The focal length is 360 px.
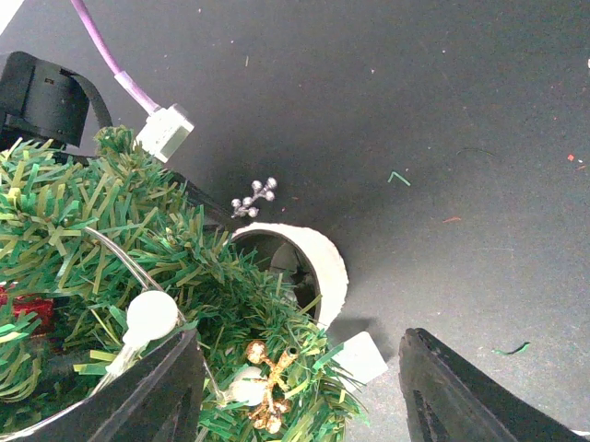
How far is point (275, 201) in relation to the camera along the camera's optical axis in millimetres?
338

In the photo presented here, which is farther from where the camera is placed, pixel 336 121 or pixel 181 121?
pixel 336 121

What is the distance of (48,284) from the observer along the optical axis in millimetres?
124

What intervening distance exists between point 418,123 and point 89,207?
228 mm

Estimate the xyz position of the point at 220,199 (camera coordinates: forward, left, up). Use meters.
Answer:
(0.372, 0.073, 0.023)

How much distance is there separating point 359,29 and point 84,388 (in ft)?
0.968

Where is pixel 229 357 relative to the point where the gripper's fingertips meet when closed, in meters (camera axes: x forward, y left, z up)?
(0.051, 0.028, -0.022)

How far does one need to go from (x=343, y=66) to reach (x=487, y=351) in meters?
0.243

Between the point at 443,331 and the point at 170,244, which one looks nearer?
the point at 170,244

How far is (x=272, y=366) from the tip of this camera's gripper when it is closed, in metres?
0.045

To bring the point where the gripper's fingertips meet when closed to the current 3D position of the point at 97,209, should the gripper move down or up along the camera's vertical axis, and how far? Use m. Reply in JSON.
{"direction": "up", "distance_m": 0.038}

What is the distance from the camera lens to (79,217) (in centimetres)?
12.6

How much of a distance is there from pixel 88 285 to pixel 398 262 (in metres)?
0.219

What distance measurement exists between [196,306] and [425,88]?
22.3 cm

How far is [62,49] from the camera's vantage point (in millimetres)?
507

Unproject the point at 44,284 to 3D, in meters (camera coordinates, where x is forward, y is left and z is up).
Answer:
(0.124, 0.086, -0.022)

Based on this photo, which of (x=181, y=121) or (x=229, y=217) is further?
(x=229, y=217)

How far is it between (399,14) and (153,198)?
22.9cm

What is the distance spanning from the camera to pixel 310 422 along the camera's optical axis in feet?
0.472

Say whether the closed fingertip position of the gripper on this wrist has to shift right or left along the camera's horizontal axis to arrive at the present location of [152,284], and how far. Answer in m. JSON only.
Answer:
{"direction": "left", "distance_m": 0.051}

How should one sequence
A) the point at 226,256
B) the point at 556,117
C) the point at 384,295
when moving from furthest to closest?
the point at 384,295
the point at 556,117
the point at 226,256

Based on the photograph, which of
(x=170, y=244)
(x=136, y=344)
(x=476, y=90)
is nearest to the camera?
(x=136, y=344)

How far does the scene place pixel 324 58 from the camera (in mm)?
303

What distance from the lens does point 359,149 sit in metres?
0.293

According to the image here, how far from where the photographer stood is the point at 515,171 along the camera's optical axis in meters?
0.238

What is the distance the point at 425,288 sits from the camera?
0.274 metres

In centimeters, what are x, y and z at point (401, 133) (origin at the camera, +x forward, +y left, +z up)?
(27.5, -8.4, 6.8)
